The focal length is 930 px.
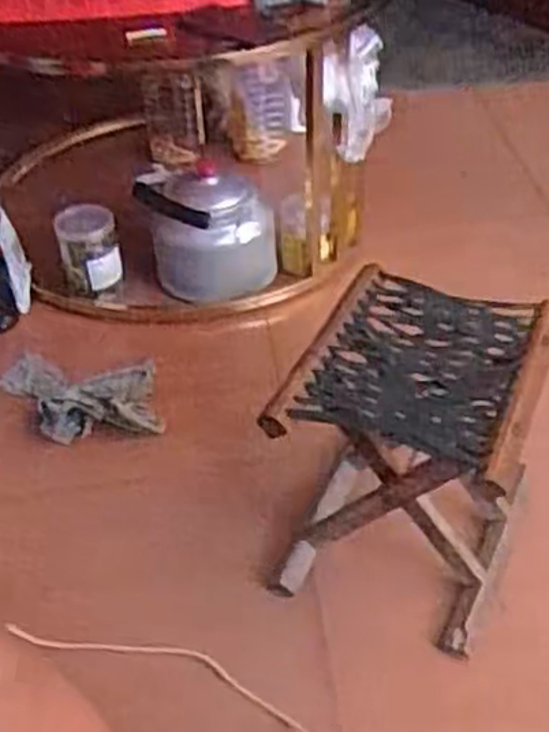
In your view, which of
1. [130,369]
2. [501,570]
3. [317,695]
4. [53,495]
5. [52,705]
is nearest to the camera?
[52,705]

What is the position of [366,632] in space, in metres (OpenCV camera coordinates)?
(0.110, 0.318, 1.102)

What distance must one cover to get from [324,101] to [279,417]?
63.4 centimetres

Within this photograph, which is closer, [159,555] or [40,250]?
[159,555]

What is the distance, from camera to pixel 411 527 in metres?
1.134

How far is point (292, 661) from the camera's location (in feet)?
3.427

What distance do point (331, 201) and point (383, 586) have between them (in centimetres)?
74.4

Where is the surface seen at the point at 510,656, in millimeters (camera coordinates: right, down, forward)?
(277, 341, 1080)

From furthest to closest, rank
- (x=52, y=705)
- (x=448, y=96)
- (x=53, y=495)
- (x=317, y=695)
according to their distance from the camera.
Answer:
1. (x=448, y=96)
2. (x=53, y=495)
3. (x=317, y=695)
4. (x=52, y=705)

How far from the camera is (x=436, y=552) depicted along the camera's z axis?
3.671 feet

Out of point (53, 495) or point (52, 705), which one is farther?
point (53, 495)

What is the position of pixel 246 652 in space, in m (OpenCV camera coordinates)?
(-0.032, 0.330, 1.070)

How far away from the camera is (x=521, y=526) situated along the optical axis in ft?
3.998

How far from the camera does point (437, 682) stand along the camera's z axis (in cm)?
105.9

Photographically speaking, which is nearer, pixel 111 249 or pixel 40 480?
pixel 40 480

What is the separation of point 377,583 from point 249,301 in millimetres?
607

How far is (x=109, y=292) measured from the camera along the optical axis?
1.541 meters

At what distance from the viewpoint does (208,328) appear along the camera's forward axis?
154.5 centimetres

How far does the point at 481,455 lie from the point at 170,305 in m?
0.760

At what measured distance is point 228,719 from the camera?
1031 mm

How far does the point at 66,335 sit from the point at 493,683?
34.21 inches

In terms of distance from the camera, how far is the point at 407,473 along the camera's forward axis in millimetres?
1030

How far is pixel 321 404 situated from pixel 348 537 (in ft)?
0.797
